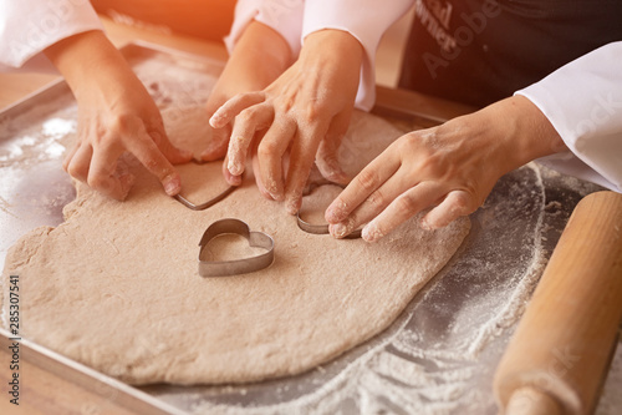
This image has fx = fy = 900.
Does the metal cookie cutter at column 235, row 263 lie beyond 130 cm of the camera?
No
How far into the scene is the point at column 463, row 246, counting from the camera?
It's 71.6 cm away.
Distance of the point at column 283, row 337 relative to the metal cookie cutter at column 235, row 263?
They're about 7.0 cm apart.
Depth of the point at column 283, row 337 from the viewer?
Its depth is about 62.9 cm.
